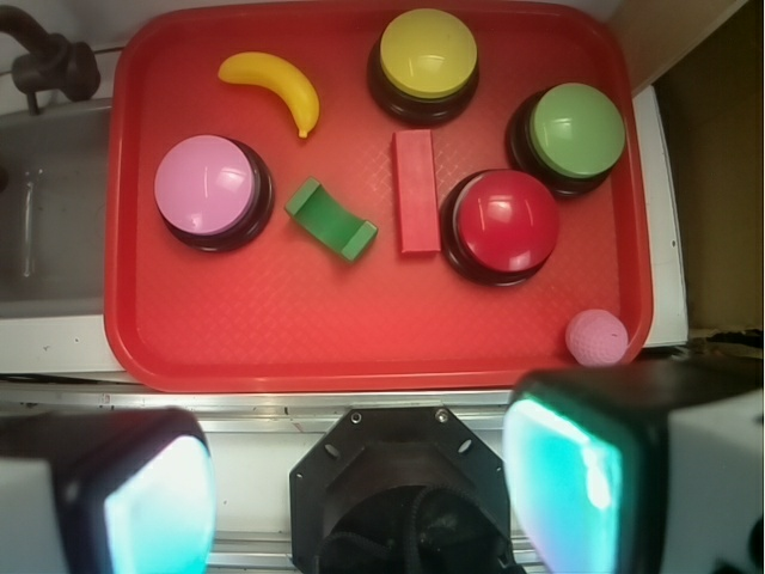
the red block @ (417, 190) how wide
Roughly 0.028 meters
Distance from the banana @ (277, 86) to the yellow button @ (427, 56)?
Roughly 0.112 meters
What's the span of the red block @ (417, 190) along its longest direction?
Roughly 0.090 meters
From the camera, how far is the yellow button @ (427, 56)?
Roughly 0.271 meters
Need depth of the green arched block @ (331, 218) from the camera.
Roughly 0.282 meters
